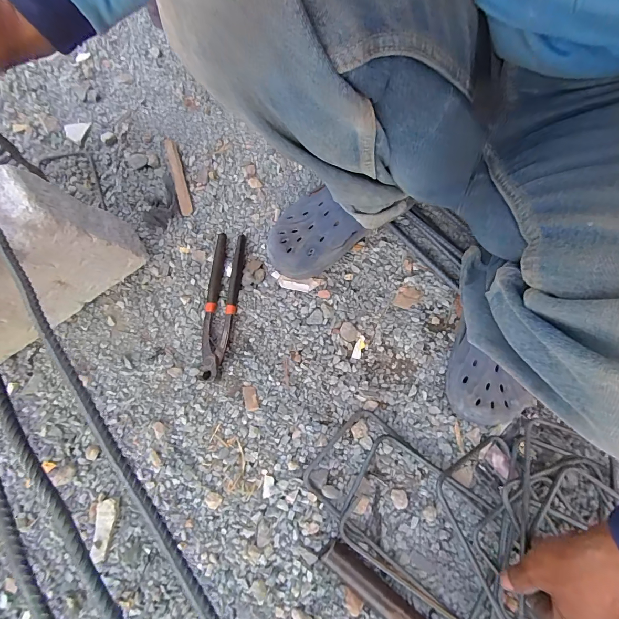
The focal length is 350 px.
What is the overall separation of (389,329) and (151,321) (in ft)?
1.15

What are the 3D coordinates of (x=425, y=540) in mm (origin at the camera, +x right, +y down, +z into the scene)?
(144, 289, 436)

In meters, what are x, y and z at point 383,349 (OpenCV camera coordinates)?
(0.106, 0.058, 0.509)

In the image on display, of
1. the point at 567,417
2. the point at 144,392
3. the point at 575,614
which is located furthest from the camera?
the point at 144,392

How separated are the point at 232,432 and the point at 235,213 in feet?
1.10

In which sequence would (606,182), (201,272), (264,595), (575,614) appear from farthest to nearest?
1. (201,272)
2. (264,595)
3. (575,614)
4. (606,182)

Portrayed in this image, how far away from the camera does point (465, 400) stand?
445 mm

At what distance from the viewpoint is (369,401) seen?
0.48m

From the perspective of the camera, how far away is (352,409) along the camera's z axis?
0.48 metres

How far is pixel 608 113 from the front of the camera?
234mm

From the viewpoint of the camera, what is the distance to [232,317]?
1.683 ft

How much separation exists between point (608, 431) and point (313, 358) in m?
0.37

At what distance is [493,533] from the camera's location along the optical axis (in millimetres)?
438

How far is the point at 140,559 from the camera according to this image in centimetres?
42.3

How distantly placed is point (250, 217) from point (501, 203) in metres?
0.40

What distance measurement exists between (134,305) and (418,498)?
1.564 feet

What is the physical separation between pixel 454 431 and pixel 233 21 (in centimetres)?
47.9

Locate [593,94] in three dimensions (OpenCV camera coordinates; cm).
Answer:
(20.4, -15.5, 25.9)

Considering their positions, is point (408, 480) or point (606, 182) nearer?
point (606, 182)

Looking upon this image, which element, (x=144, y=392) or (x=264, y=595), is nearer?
(x=264, y=595)

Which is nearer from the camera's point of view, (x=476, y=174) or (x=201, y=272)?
(x=476, y=174)

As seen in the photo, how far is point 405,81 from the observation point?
22.4 cm

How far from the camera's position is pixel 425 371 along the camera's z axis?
50.0 centimetres
